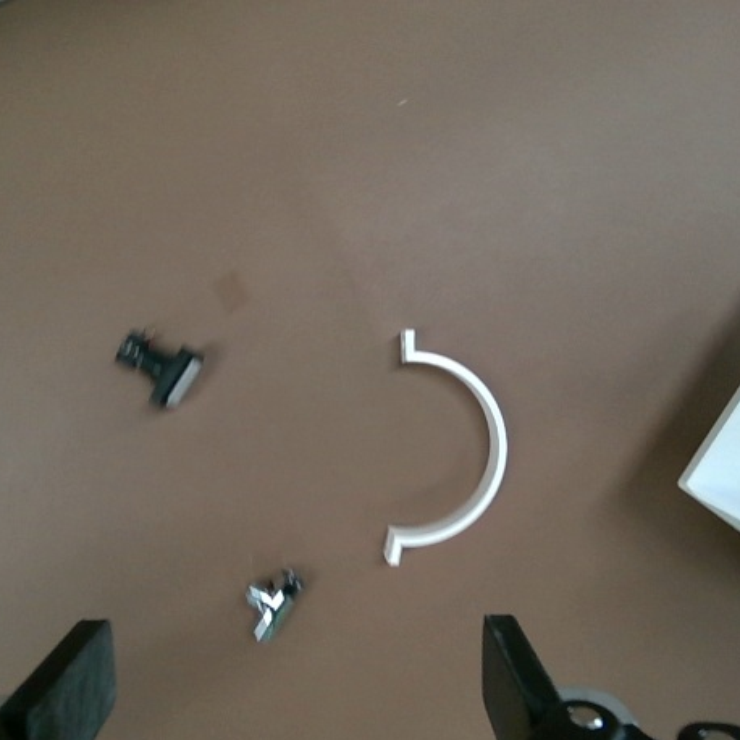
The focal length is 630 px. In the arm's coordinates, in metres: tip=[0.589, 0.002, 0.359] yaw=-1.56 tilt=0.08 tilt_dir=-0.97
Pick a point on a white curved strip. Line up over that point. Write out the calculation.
White curved strip: at (403, 537)
Spot straight below the gripper: (301, 450)
Gap right in the image ≈ 0.083 m
Gap up in the image ≈ -0.075 m
Image right, in the arm's axes = (cos(yaw), sin(yaw)) = (cos(-1.56), sin(-1.56)) = (0.011, -1.000)
Image up, in the arm's axes = (-sin(yaw), cos(yaw)) = (1.000, 0.011)
Move = gap right * image right + gap up * image up = 0.083 * (0.011, -1.000) + (-0.075) * (1.000, 0.011) = (-0.074, -0.084) m
New position = tip + move = (0.589, 0.002) + (-0.074, -0.084) = (0.515, -0.082) m
Length of the move = sqrt((-0.074)^2 + (-0.084)^2) = 0.112 m
Already lined up (within 0.02 m)? 0.112 >= 0.02, so no
